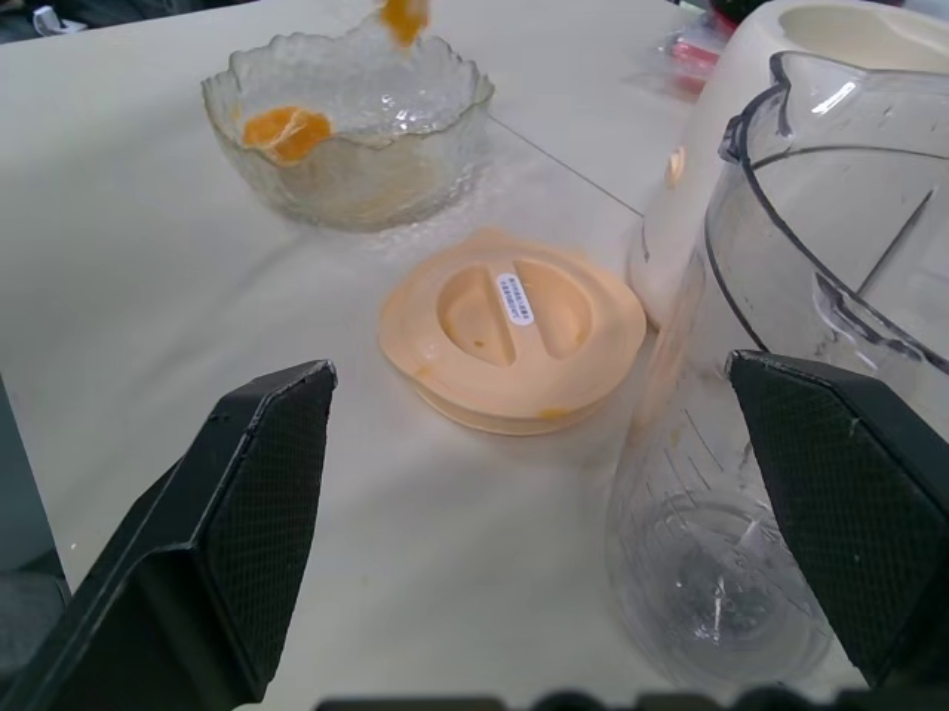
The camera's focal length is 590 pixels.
The cream lid measures 127 millimeters across.
The cream lid sits 293 millimeters from the camera.
